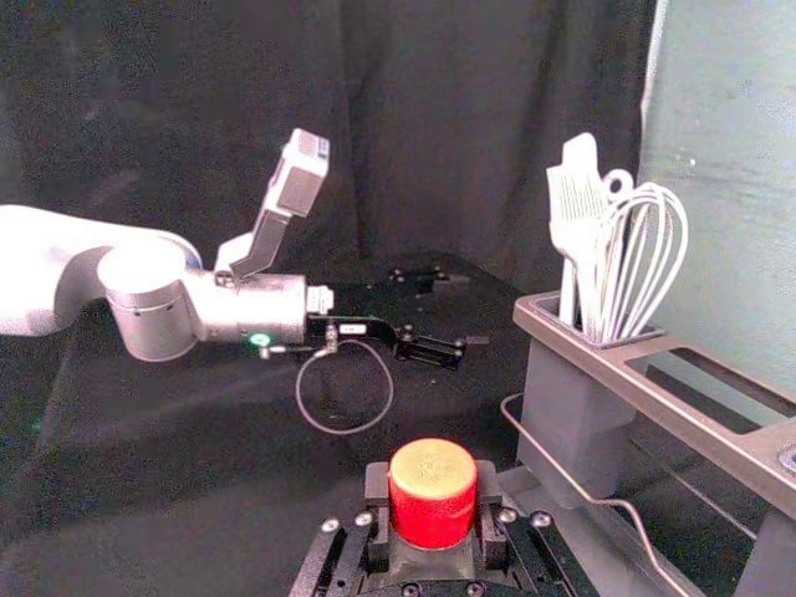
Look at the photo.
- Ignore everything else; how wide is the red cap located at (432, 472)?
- ~2.4 centimeters
